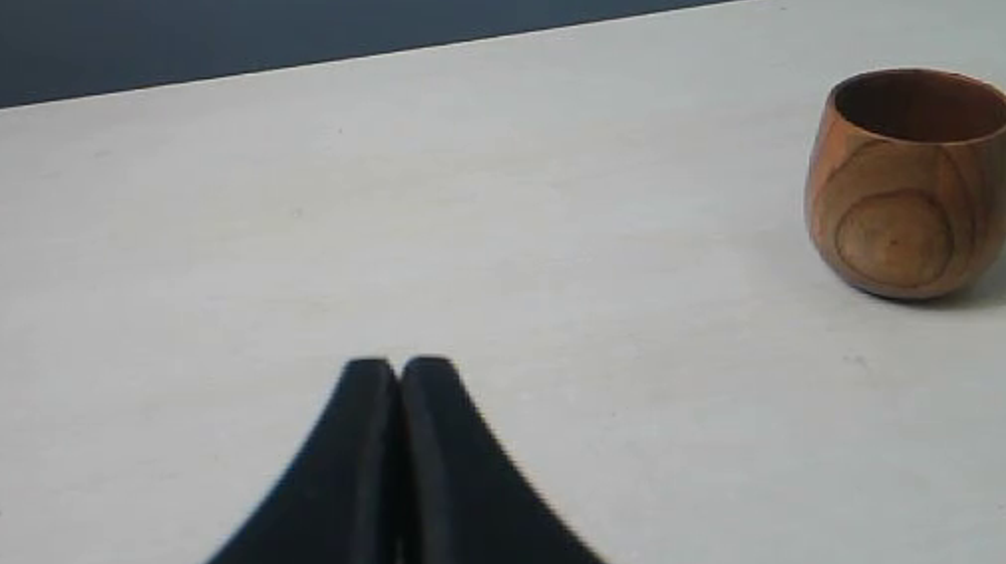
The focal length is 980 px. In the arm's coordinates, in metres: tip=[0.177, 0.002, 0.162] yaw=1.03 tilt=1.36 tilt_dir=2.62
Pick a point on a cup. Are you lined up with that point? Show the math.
Cup: at (913, 161)
Spot straight below the gripper: below the picture
Gap right in the picture ≈ 0.182 m
Gap up in the picture ≈ 0.224 m
Picture right, in the arm's axes = (cos(yaw), sin(yaw)) = (cos(1.03), sin(1.03)) = (0.515, 0.857)
Picture up, in the arm's axes = (-sin(yaw), cos(yaw)) = (-0.857, 0.515)
Move = gap right × picture right + gap up × picture up = 0.182 × (0.515, 0.857) + 0.224 × (-0.857, 0.515) = (-0.098, 0.271) m
New position = tip + move = (0.177, 0.002) + (-0.098, 0.271) = (0.079, 0.273) m
Distance to move = √((-0.098)² + 0.271²) = 0.288 m
Lined up (within 0.02 m)? 0.288 ≥ 0.02, so no
